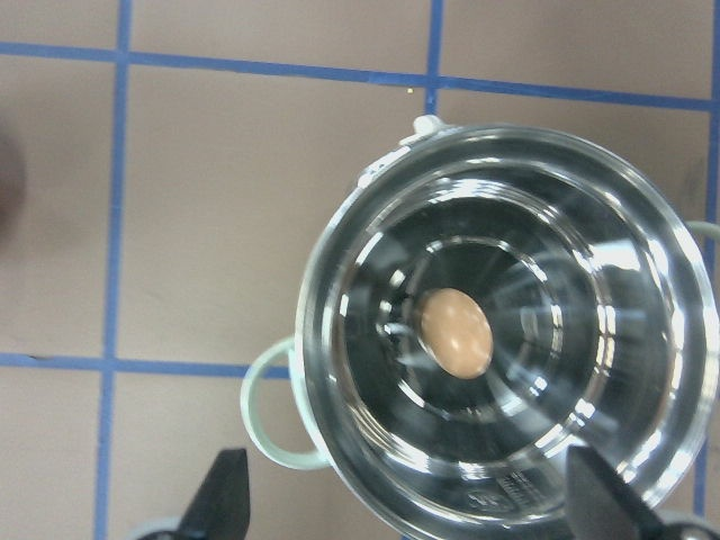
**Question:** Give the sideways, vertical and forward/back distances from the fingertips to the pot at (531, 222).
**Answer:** right by 11.0 centimetres, up by 7.0 centimetres and forward by 22.6 centimetres

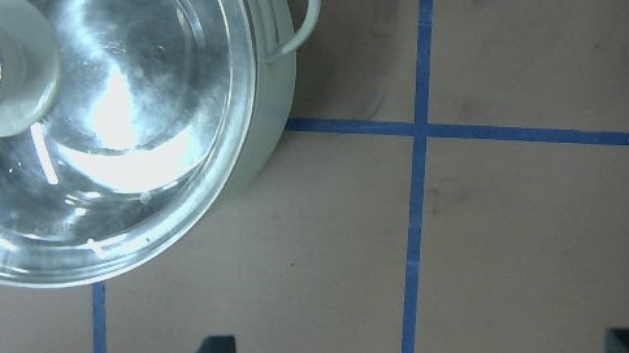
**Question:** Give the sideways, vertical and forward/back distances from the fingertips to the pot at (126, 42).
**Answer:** left by 17.4 centimetres, up by 9.0 centimetres and forward by 24.6 centimetres

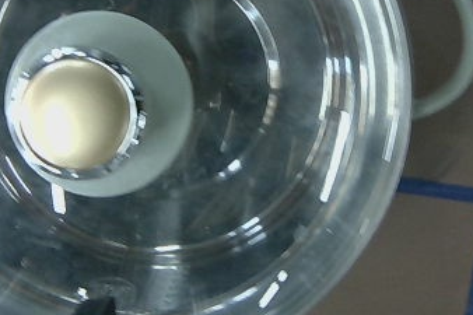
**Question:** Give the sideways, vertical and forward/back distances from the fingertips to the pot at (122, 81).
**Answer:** left by 5.8 centimetres, up by 4.9 centimetres and forward by 6.0 centimetres

